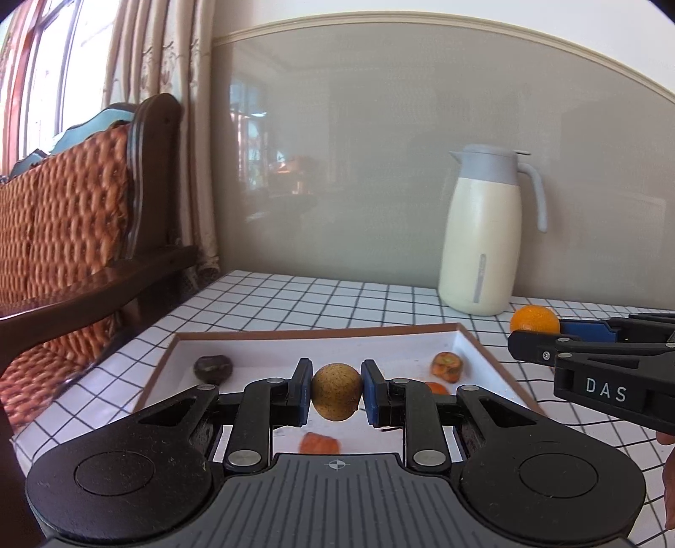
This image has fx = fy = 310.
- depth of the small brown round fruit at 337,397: 12.3 centimeters.
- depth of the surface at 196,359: 32.2 centimeters.
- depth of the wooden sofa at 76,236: 50.6 centimeters.
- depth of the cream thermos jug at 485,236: 43.5 centimeters.
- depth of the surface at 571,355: 11.0 centimeters.
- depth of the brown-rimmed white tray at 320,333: 34.0 centimeters.
